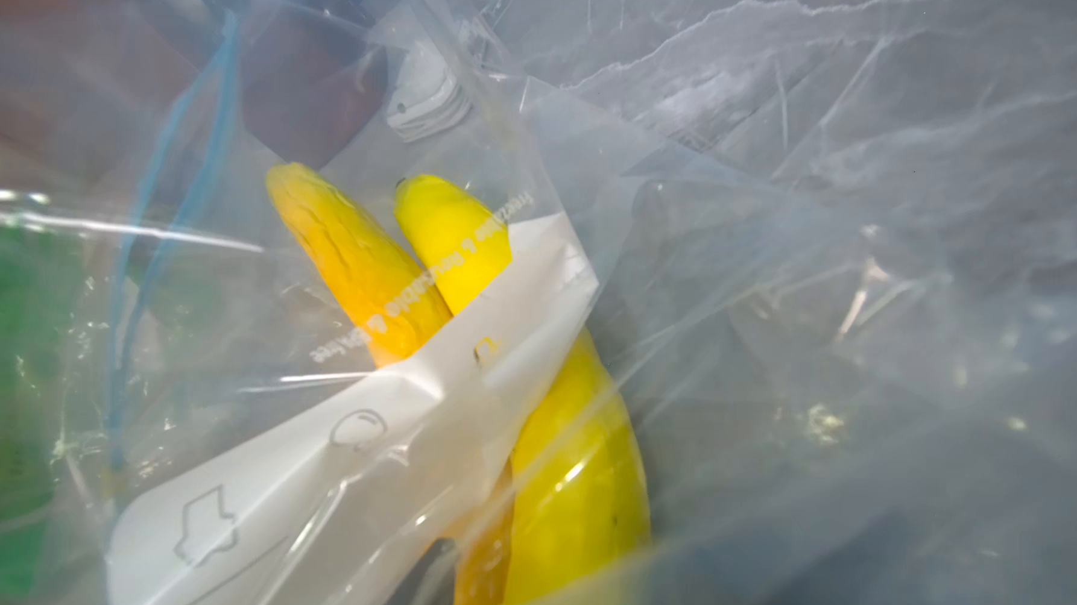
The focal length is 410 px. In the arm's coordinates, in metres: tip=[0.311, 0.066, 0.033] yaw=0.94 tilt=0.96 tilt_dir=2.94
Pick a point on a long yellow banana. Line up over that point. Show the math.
Long yellow banana: pixel (581, 520)
Where the gripper would land: (613, 551)
Gap right in the image ≈ 0.005 m, after correcting for the viewing angle (in raw pixels, the point is left of the landing spot)
Gap up in the image ≈ 0.009 m
Image right, in the arm's axes = (cos(yaw), sin(yaw)) = (cos(0.94), sin(0.94)) = (0.590, 0.808)
Image up, in the arm's axes = (-sin(yaw), cos(yaw)) = (-0.808, 0.590)
Move = gap right · image right + gap up · image up = 0.005 · (0.590, 0.808) + 0.009 · (-0.808, 0.590) = (-0.004, 0.009) m
Goal = tip + move = (0.311, 0.066) + (-0.004, 0.009) = (0.307, 0.075) m
Distance to move = √((-0.004)² + 0.009²) = 0.010 m
Lined up already (within 0.02 m)? 0.010 < 0.02, so yes
